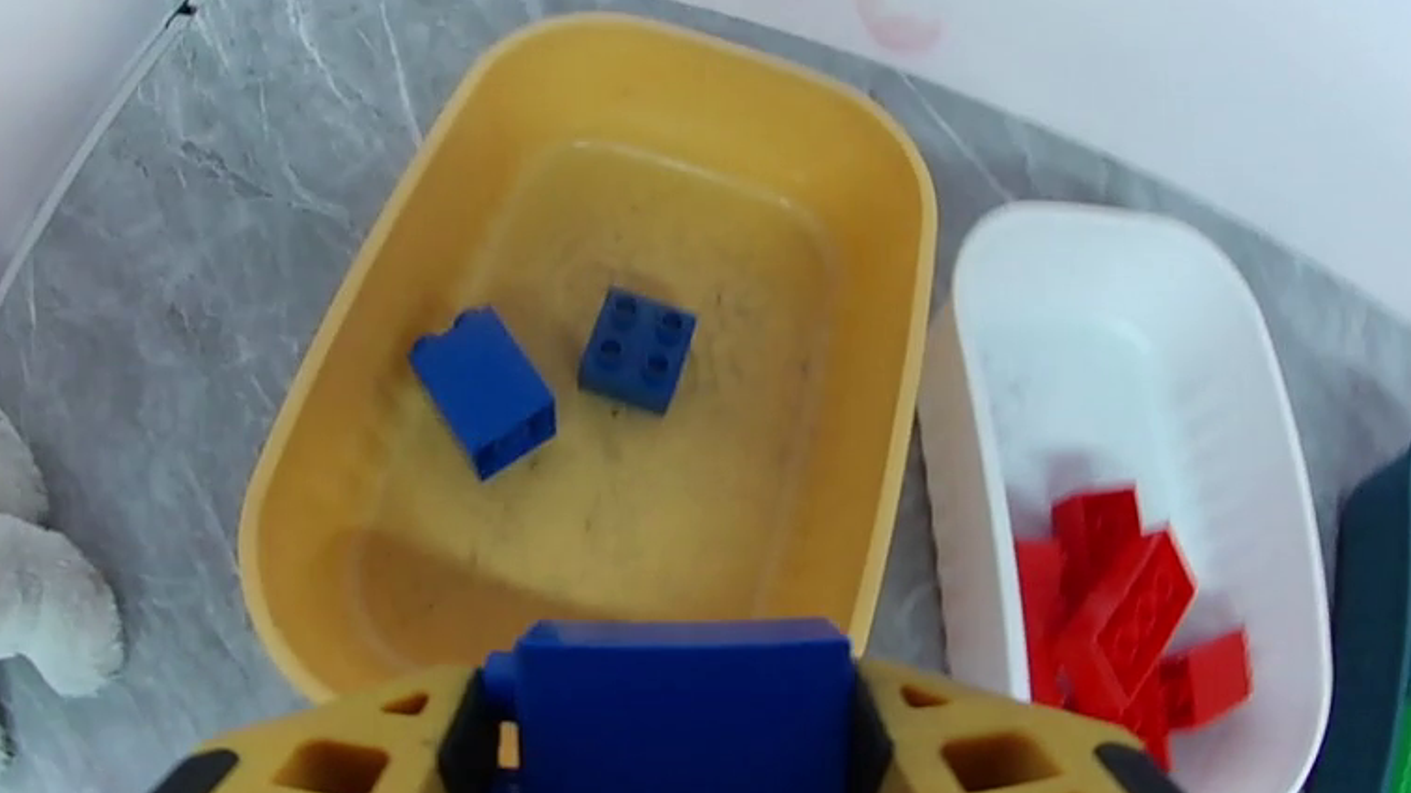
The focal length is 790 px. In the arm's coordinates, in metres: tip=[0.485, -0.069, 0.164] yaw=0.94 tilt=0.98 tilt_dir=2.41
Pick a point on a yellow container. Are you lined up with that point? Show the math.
Yellow container: pixel (896, 211)
Spot straight below the gripper: (686, 692)
Error right in the picture: about 0.095 m
Error up in the picture: about 0.156 m
Picture right, in the arm's axes = (cos(yaw), sin(yaw)) = (cos(0.94), sin(0.94)) = (0.590, 0.808)
Picture up, in the arm's axes = (-sin(yaw), cos(yaw)) = (-0.808, 0.590)
Move = error right * picture right + error up * picture up = 0.095 * (0.590, 0.808) + 0.156 * (-0.808, 0.590) = (-0.070, 0.169) m
New position = tip + move = (0.485, -0.069) + (-0.070, 0.169) = (0.415, 0.100) m
Distance to move = sqrt((-0.070)^2 + 0.169^2) = 0.183 m
Lined up (within 0.02 m)? 0.183 >= 0.02, so no
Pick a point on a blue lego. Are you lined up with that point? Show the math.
Blue lego: pixel (682, 743)
Spot straight below the gripper: (686, 692)
Error right in the picture: about -0.002 m
Error up in the picture: about -0.007 m
Picture right, in the arm's axes = (cos(yaw), sin(yaw)) = (cos(0.94), sin(0.94)) = (0.590, 0.808)
Picture up, in the arm's axes = (-sin(yaw), cos(yaw)) = (-0.808, 0.590)
Move = error right * picture right + error up * picture up = -0.002 * (0.590, 0.808) + (-0.007) * (-0.808, 0.590) = (0.004, -0.006) m
New position = tip + move = (0.485, -0.069) + (0.004, -0.006) = (0.489, -0.075) m
Distance to move = sqrt(0.004^2 + (-0.006)^2) = 0.007 m
Lined up (within 0.02 m)? 0.007 < 0.02, so yes
